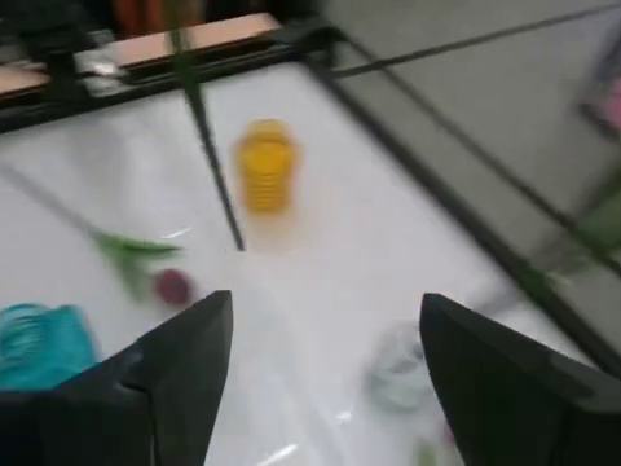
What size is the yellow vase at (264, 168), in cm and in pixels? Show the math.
Actual size ≈ 11.3 cm
Edge pixels: (264, 119), (264, 216)
Size in pixels = 216 − 119 = 97 px
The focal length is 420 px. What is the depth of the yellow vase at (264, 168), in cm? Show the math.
Distance from the camera = focal length × actual size / size in pixels = 420 × 11.3 / 97 = 48.9 cm
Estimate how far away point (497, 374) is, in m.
0.07
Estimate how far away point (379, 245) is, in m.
0.48
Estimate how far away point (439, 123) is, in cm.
199.5
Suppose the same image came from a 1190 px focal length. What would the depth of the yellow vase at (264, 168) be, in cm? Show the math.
Distance from the camera = focal length × actual size / size in pixels = 1190 × 11.3 / 97 = 138.6 cm
